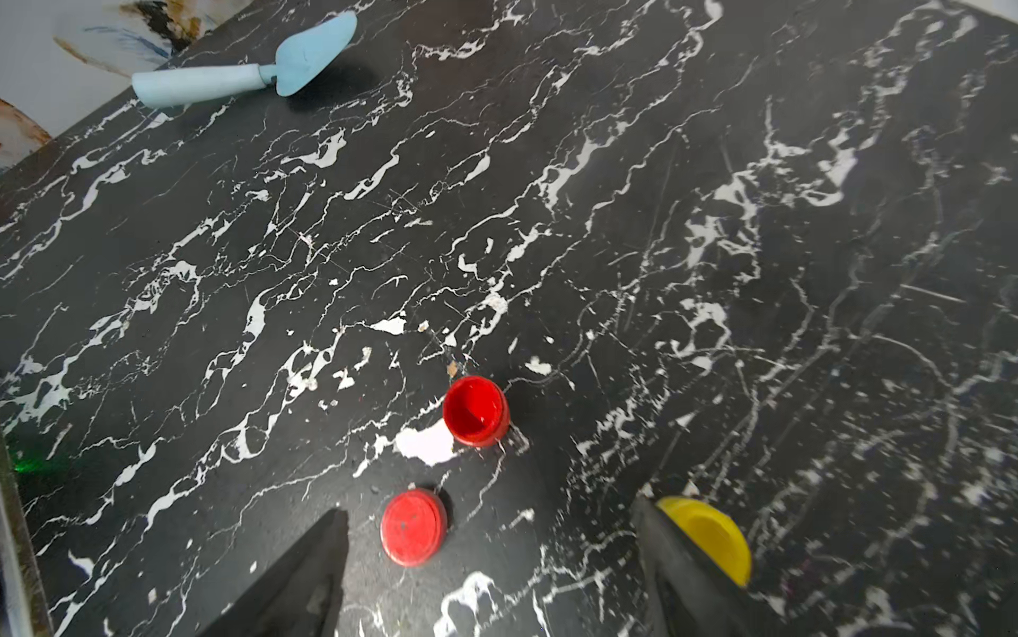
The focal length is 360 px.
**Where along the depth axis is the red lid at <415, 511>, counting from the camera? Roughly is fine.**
18 centimeters.

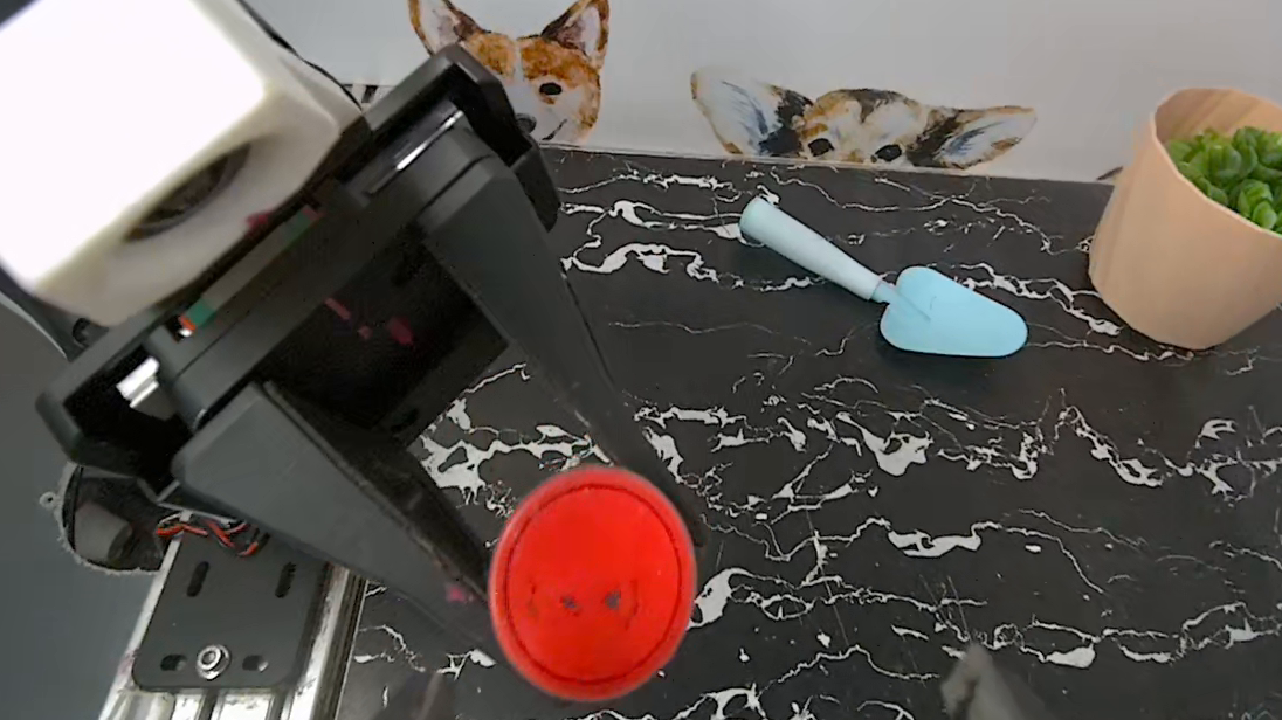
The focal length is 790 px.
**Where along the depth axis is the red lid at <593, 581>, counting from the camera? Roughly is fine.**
12 centimeters.

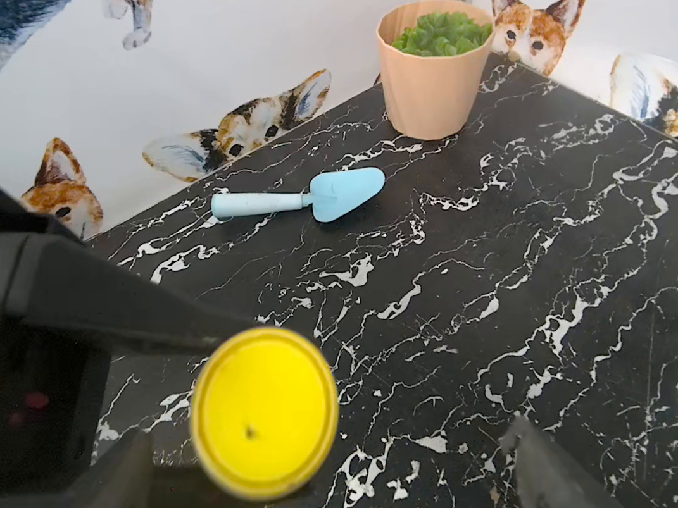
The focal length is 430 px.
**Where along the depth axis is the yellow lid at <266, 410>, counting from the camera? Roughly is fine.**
9 centimeters.

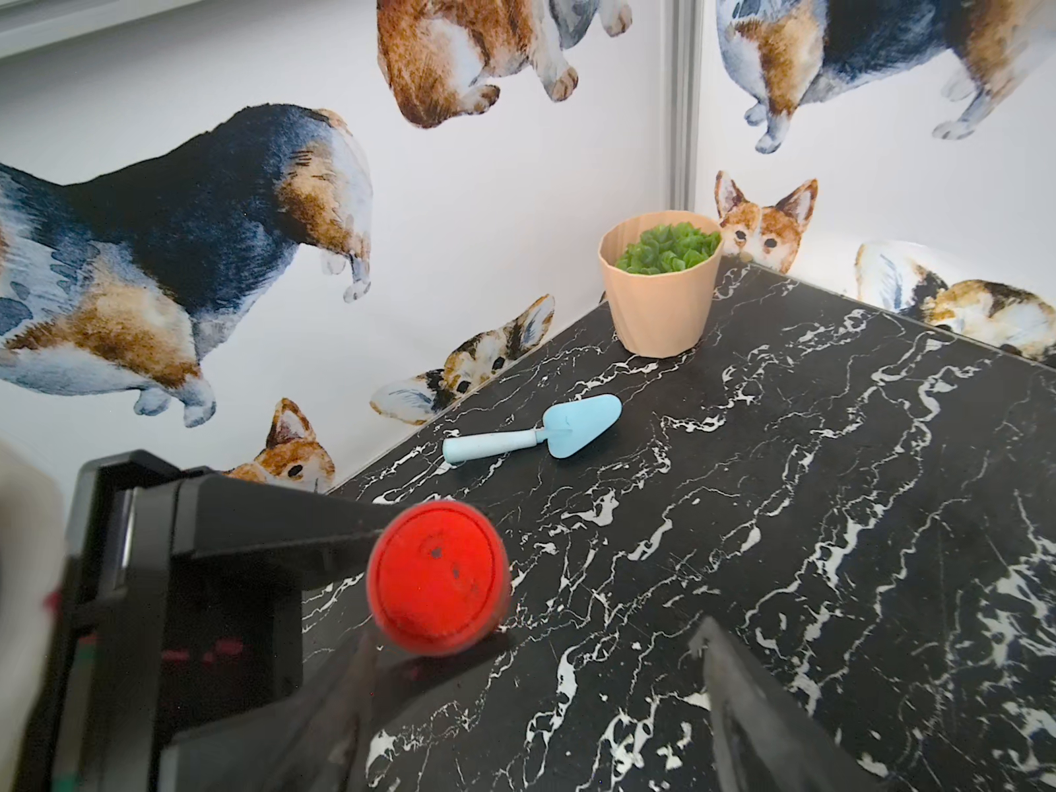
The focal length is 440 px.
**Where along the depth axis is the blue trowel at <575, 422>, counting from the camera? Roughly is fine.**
49 centimeters.

